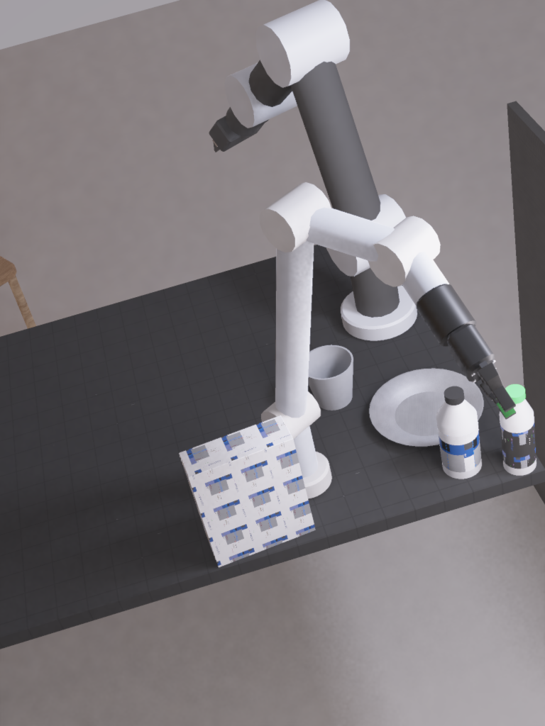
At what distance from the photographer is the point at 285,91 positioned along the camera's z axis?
2.043m

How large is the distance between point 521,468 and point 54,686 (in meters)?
1.490

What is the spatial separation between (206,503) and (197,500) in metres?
0.018

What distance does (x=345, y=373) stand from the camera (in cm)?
191.4

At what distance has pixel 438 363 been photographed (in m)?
2.012

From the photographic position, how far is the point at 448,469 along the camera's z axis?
5.877 ft

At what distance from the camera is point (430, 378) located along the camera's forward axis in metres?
1.964

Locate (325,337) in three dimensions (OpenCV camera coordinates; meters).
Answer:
(0.100, -0.047, 2.127)

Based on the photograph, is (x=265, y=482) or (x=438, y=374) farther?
(x=438, y=374)

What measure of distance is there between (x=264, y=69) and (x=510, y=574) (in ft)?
4.638

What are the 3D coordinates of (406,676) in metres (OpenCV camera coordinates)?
(0.309, 0.719, 2.593)

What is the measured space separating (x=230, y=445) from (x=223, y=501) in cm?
8.6

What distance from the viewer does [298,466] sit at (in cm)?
167.4

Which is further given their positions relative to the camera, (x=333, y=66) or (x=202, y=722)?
(x=202, y=722)

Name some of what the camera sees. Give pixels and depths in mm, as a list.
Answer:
- plate [417,405]: 1934 mm
- cup [331,367]: 1994 mm

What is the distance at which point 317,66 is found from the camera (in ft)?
6.114

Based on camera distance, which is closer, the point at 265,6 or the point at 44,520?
the point at 44,520

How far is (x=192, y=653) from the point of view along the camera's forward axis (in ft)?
9.036
